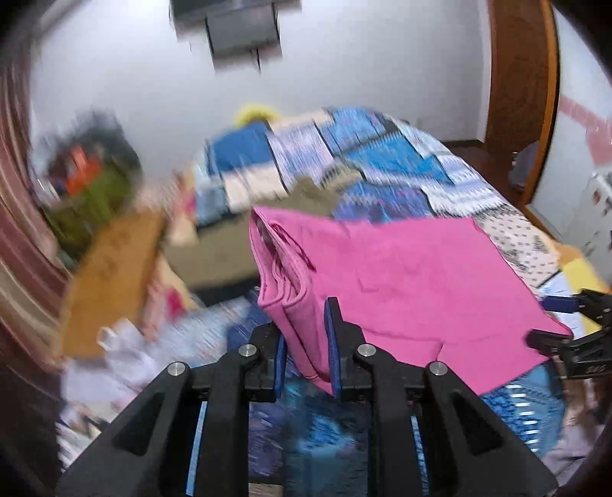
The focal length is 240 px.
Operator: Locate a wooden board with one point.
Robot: (x=111, y=275)
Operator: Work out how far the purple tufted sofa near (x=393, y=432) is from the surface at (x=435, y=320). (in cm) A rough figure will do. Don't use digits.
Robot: not in view
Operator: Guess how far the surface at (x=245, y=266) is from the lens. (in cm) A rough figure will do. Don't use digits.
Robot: thirty-nine centimetres
